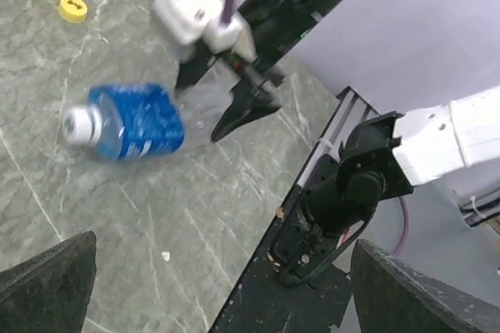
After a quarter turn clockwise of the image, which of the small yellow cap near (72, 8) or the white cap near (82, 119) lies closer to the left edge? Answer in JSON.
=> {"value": "the white cap"}
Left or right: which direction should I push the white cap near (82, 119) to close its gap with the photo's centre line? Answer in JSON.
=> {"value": "right"}
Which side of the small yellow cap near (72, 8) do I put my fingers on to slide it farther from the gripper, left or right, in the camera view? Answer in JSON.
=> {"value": "right"}
